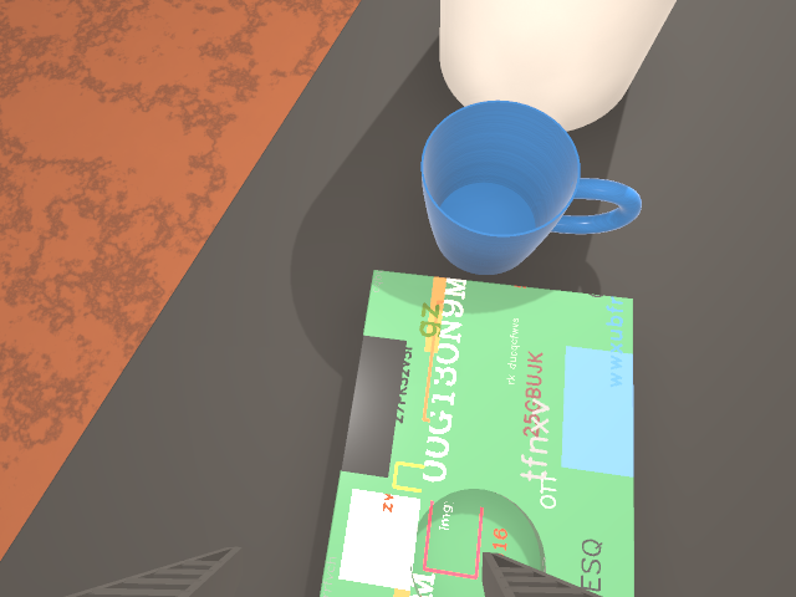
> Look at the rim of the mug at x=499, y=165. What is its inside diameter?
7.2 cm.
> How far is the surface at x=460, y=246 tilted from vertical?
6 deg.
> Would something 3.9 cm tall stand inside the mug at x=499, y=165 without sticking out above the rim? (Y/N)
Y.
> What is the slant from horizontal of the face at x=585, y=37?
89 deg.
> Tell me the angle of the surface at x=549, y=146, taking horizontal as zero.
86 deg.
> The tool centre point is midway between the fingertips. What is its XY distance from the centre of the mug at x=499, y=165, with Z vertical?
16.6 cm.
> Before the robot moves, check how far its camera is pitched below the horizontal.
71 deg.
